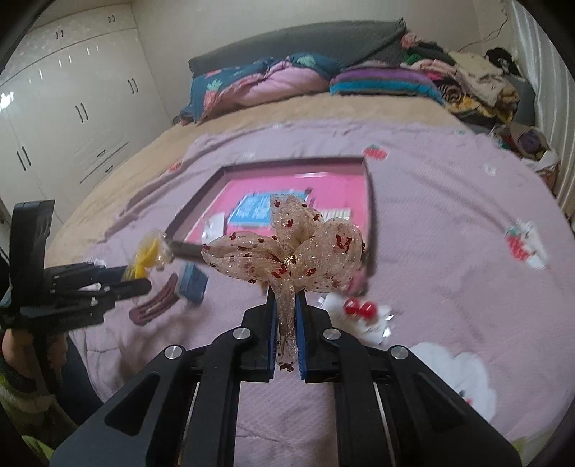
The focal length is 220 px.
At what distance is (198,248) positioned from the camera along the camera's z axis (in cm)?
29.0

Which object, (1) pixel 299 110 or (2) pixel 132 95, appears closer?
(1) pixel 299 110

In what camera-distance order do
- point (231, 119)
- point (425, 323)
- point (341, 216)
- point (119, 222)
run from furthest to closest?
point (231, 119) > point (119, 222) > point (341, 216) > point (425, 323)

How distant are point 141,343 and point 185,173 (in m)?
0.431

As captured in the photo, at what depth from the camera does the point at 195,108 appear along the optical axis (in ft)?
3.955

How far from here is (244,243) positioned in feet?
0.450

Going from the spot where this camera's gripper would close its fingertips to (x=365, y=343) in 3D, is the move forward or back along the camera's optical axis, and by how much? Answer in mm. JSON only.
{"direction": "forward", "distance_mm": 51}

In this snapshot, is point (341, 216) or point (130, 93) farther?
point (130, 93)

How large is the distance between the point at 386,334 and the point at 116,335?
360 millimetres

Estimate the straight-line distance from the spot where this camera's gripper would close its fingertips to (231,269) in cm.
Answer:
3.8

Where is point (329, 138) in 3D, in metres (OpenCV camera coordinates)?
(0.114, -0.253, 0.525)

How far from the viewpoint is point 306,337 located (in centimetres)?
7.7

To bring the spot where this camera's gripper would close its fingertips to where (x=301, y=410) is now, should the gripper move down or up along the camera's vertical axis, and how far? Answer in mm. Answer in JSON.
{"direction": "down", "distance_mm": 119}

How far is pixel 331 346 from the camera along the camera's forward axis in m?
0.071

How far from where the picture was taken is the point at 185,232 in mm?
364

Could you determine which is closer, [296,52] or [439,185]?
[439,185]

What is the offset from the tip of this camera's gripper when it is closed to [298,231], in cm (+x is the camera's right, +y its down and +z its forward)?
(0.6, -3.9, 0.1)

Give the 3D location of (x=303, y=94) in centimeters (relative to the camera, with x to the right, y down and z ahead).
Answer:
(11.2, -86.7, 114.5)

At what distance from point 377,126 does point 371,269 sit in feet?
1.613

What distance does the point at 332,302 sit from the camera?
0.221 metres

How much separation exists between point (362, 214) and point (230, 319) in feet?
0.734

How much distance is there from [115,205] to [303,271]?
80.7 centimetres

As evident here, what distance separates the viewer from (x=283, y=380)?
0.173 m

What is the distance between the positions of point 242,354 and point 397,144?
1.736 ft

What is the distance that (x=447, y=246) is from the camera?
22.7cm

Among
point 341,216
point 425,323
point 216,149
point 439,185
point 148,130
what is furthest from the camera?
point 148,130

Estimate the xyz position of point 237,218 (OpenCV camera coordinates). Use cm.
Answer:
(-7.9, -2.9, 35.9)
